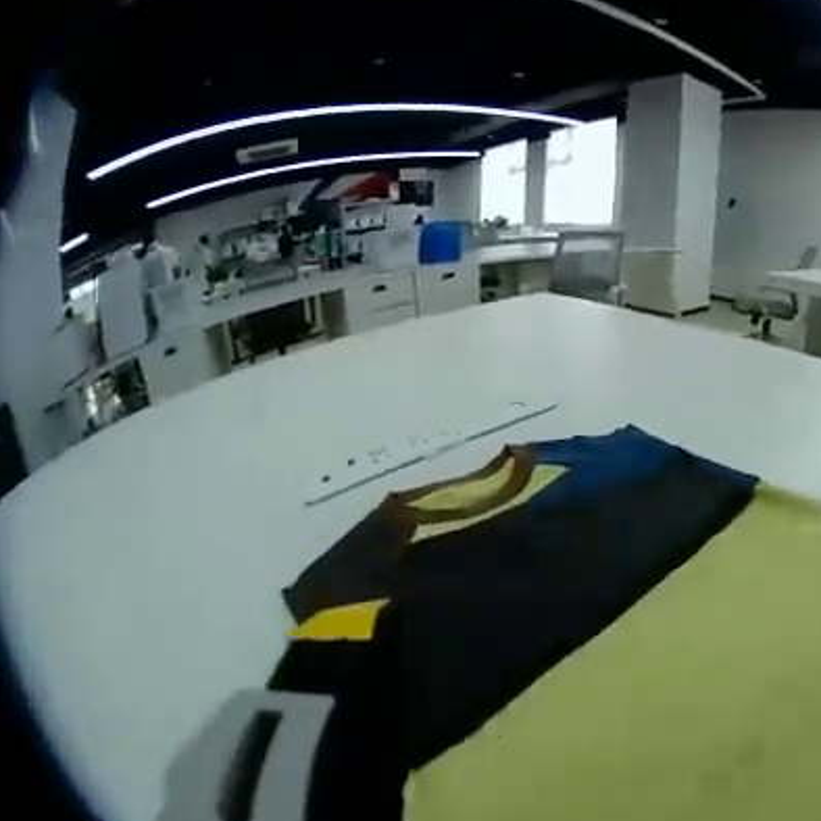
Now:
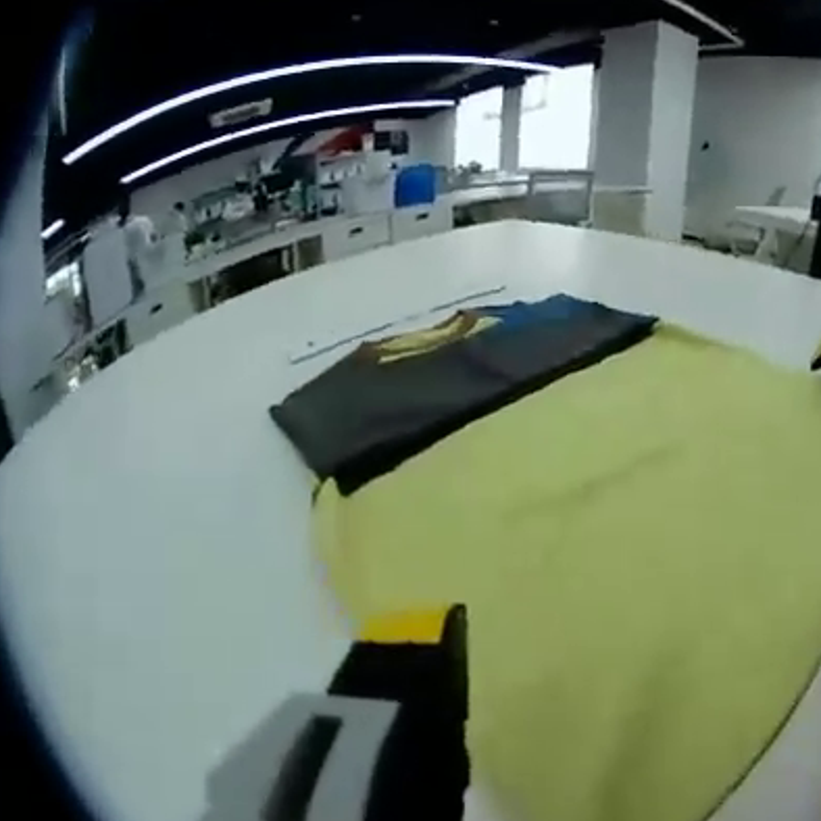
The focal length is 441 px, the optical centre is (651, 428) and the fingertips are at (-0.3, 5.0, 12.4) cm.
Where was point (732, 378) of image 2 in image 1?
out of view
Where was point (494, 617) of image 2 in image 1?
out of view
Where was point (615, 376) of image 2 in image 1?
[716, 572]
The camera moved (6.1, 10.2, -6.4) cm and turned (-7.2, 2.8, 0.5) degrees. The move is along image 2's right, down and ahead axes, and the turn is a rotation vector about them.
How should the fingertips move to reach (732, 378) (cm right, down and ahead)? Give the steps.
In image 1: out of view, so can't triangulate
Estimated depth ≈ 35.6 cm
Right of the camera ≈ 6.6 cm
Down from the camera ≈ -4.2 cm
Offset = (right, down, depth) - fingertips = (6.6, -4.2, 35.6) - (-0.3, 5.0, 12.4) = (6.9, -9.2, 23.2) cm
Would the fingertips close on that exact spot? no
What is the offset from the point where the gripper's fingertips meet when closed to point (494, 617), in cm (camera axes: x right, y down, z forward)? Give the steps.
In image 1: out of view, so can't triangulate
Estimated depth ≈ 16.2 cm
Right of the camera ≈ -6.5 cm
Down from the camera ≈ 7.8 cm
Offset = (right, down, depth) - fingertips = (-6.5, 7.8, 16.2) - (-0.3, 5.0, 12.4) = (-6.2, 2.8, 3.8) cm
Would the fingertips close on that exact spot? no
